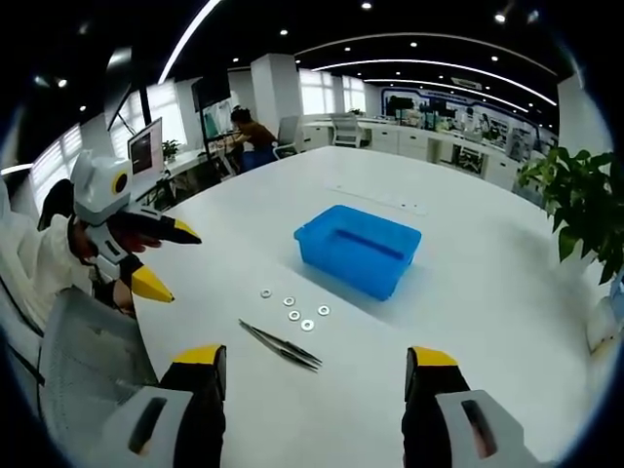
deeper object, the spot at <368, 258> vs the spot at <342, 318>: The spot at <368, 258>.
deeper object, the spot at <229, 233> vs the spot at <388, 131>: The spot at <388, 131>.
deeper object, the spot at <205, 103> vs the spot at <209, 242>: The spot at <205, 103>.
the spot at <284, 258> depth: 13.7 inches.
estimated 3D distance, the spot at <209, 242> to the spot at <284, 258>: 7.5 inches.
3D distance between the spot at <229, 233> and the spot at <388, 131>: 91.5 inches.
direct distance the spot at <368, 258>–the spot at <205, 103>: 76.7 inches.
